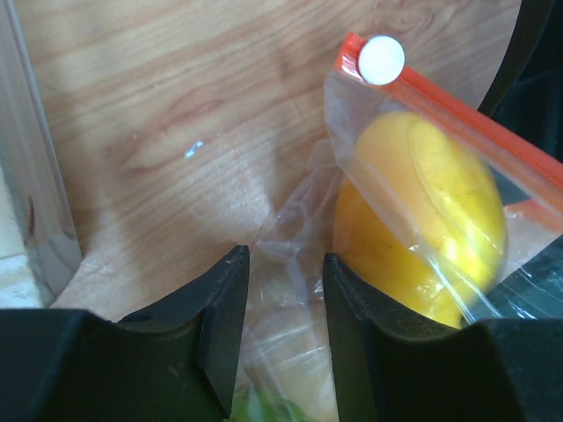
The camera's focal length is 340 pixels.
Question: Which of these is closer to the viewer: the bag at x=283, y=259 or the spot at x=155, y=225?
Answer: the spot at x=155, y=225

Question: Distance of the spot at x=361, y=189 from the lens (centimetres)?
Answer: approximately 13 centimetres

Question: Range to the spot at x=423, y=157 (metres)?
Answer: approximately 0.11 metres

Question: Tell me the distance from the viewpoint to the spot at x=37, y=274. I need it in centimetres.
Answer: approximately 8 centimetres

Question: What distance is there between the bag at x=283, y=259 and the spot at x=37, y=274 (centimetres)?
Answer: approximately 10 centimetres

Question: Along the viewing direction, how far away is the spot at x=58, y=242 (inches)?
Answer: approximately 4 inches

